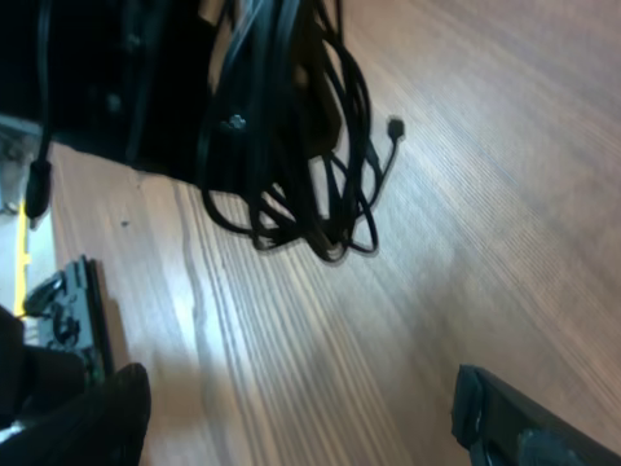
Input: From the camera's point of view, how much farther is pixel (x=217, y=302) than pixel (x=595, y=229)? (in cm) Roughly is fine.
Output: 10
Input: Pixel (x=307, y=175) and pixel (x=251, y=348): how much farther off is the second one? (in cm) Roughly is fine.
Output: 22
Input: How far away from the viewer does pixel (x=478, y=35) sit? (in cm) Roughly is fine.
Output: 41
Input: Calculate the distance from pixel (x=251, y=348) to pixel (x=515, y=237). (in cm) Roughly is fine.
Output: 24
